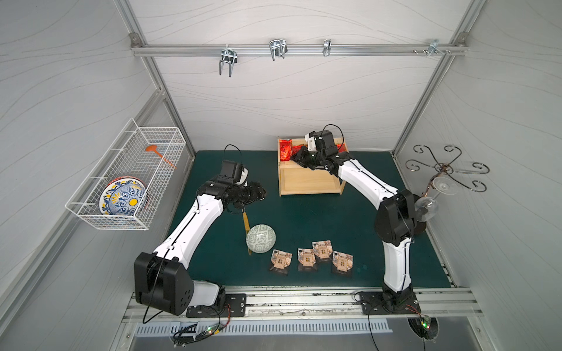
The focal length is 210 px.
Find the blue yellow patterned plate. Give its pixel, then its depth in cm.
(127, 195), 63.6 cm
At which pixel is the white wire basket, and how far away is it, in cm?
(131, 183), 62.4 cm
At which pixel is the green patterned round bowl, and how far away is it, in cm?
(261, 238), 90.2 cm
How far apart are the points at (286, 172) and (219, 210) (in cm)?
59.8
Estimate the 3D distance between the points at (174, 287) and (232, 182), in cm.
29.9
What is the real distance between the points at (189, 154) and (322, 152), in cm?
85.6
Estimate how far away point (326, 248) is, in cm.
88.0
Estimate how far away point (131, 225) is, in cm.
58.2
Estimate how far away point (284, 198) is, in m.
1.044
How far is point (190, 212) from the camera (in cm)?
50.8
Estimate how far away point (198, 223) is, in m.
0.487
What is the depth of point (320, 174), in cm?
111.2
